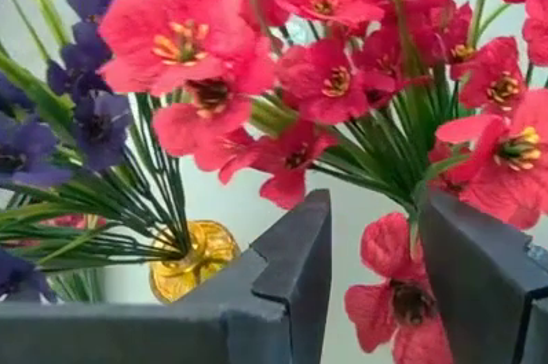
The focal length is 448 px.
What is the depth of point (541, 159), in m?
0.10
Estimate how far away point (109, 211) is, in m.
0.25
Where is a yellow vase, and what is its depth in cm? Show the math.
Position in the image: (191, 261)
Endpoints: (150, 288), (227, 228)
Apparent span = √((227 - 150)² + (288 - 228)²) = 98 px
True span ≈ 7.4 cm
Distance from the camera = focal length · true span / apparent span = 448 · 7.4 / 98 = 33.8 cm
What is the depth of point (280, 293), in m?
0.06
